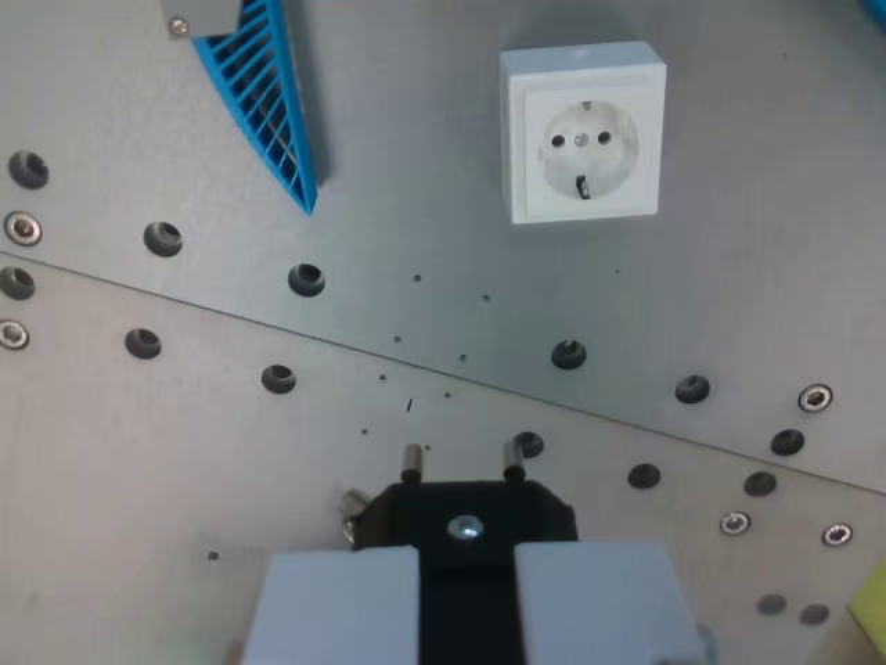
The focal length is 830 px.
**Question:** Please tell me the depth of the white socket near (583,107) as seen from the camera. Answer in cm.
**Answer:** 33.5 centimeters or so.

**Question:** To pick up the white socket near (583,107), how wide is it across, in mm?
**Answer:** Somewhere near 62 millimeters.

